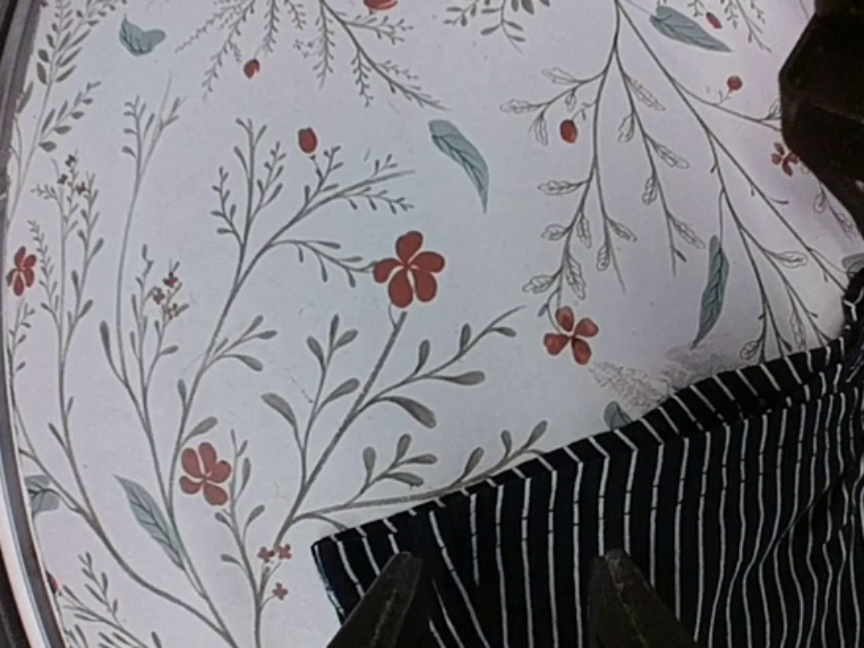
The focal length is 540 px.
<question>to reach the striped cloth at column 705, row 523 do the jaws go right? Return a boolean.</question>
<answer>true</answer>
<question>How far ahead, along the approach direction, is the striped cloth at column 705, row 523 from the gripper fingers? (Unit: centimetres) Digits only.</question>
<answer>2.9</answer>
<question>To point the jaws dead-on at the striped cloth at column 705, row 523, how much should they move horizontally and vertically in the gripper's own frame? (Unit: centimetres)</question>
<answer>right by 5.3, then down by 2.3</answer>
